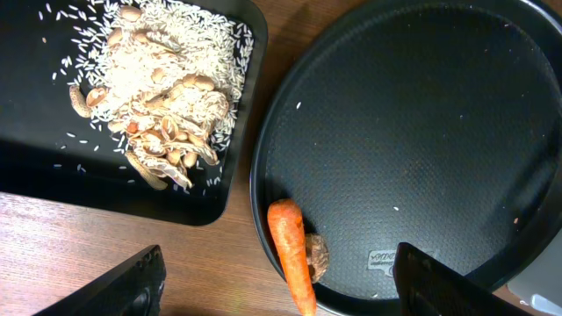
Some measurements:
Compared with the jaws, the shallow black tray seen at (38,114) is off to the left.
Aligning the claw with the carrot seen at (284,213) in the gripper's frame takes 0.003m to the right and 0.089m down.
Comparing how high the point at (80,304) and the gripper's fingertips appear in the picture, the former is lower.
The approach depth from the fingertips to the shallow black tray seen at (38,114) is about 0.163m.
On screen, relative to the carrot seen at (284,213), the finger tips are lower.
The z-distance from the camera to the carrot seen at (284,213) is 0.263m.
